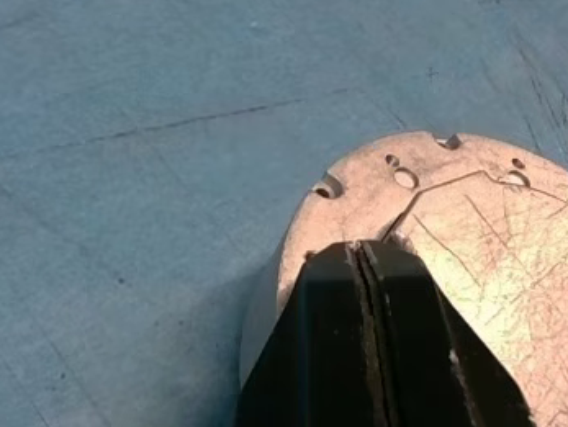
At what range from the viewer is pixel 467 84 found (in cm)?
22.2

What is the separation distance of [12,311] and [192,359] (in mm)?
38

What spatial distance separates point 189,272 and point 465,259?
2.54 inches

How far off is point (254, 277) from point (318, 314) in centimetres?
7.9

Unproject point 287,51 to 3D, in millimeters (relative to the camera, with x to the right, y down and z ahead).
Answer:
(1, -51, 199)

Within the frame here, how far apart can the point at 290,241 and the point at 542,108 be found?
0.158 m

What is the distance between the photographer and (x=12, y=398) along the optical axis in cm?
12.3

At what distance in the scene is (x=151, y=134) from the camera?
0.164 metres

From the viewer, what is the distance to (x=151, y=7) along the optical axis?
0.623 ft

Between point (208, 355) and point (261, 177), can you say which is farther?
point (261, 177)

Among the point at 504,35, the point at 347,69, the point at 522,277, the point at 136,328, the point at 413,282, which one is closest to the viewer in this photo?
the point at 413,282

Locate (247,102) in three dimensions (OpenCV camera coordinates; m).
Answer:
(-0.010, -0.032, 0.181)

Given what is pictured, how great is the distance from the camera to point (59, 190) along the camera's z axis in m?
0.148

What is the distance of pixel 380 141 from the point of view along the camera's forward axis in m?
0.125

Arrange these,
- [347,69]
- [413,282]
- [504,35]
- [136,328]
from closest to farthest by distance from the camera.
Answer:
[413,282] < [136,328] < [347,69] < [504,35]

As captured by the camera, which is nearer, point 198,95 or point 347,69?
point 198,95

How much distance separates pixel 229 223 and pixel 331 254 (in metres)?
0.071

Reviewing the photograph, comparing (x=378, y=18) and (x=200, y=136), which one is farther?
(x=378, y=18)

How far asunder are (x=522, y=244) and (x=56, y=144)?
10.7 cm

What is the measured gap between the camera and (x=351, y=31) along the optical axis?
21.5 centimetres

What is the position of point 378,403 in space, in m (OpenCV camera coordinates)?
(0.010, 0.019, 0.066)

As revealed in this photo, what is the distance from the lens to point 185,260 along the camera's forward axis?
5.86 inches

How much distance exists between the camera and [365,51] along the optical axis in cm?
21.2
